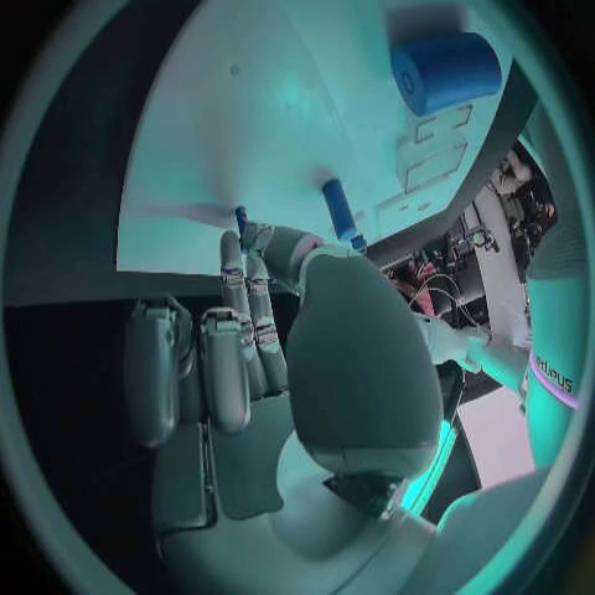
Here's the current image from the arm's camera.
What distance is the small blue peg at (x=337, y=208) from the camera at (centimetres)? 11.7 cm.
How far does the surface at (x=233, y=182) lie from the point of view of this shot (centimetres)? 10.2 cm.
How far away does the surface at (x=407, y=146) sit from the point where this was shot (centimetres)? 9.6 cm.
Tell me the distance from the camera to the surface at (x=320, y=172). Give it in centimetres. 11.9 cm.
